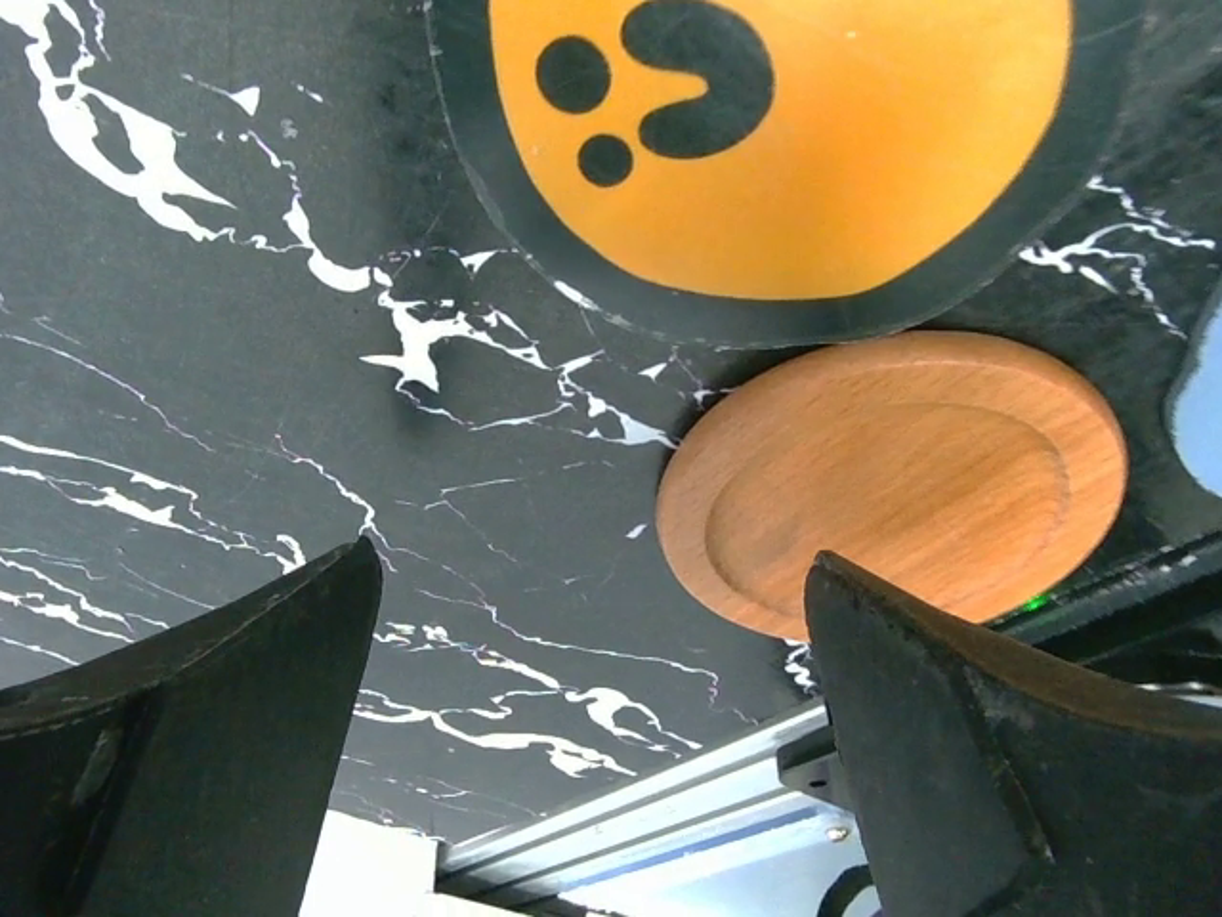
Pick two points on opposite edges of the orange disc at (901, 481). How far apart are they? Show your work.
Physical size ≈ 8.6 cm
Endpoints: (659, 505), (1125, 459)
Size in the image = √((1125 - 659)² + (505 - 459)²) = 468 px
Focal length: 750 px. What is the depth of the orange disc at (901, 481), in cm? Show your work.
Depth = focal length · physical size / size in the image = 750 · 8.6 / 468 = 13.8 cm
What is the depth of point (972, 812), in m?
0.081
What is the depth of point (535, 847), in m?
0.349
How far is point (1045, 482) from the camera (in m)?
0.141
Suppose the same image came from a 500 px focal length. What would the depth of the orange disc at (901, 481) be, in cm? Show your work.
Depth = focal length · physical size / size in the image = 500 · 8.6 / 468 = 9.2 cm
